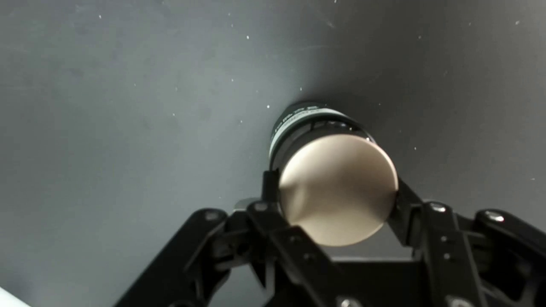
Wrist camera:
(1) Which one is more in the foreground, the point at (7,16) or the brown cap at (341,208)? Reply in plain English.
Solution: Of the point at (7,16) and the brown cap at (341,208), the one in front from the camera's view is the brown cap at (341,208).
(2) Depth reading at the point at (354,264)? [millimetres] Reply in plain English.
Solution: The camera is separated from the point at (354,264) by 95mm.
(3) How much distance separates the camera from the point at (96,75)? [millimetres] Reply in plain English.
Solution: From the lens, the point at (96,75) is about 267mm away.
